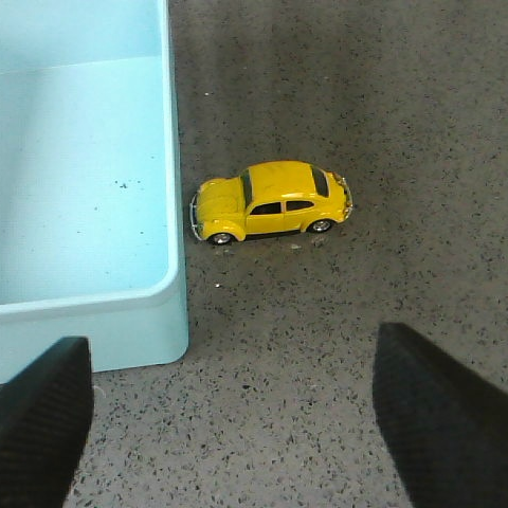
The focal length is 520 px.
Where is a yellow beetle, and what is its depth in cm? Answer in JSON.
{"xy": [278, 196], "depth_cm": 33.6}
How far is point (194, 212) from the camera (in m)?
0.371
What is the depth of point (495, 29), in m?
0.479
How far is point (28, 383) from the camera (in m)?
0.087
